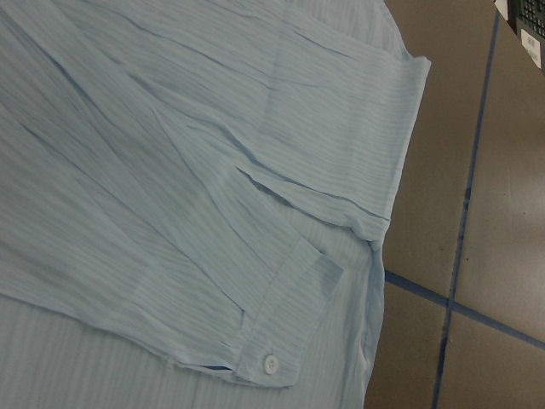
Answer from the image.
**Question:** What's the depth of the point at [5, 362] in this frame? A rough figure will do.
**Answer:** 189 mm.

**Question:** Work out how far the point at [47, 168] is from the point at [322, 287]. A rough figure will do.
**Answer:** 206 mm.

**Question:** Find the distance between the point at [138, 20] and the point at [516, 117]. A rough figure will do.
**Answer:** 524 mm.

